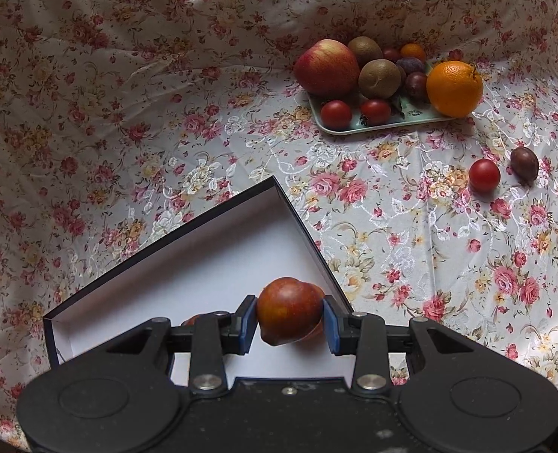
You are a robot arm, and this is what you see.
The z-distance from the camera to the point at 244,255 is 25.1 centimeters.
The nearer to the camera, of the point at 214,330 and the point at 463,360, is the point at 463,360.
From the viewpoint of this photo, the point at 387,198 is 24.7 centimeters away.
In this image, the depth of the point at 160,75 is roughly 30.3 centimeters.
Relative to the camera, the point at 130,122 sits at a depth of 31.3 centimeters.
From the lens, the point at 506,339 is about 16.6 centimeters away.
